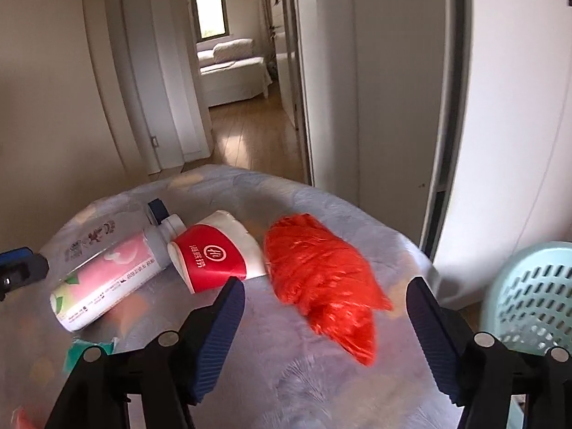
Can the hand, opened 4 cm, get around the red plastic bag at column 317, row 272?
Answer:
no
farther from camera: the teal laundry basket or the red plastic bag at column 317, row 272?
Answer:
teal laundry basket
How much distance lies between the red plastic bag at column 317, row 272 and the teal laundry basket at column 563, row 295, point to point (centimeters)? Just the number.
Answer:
34.8
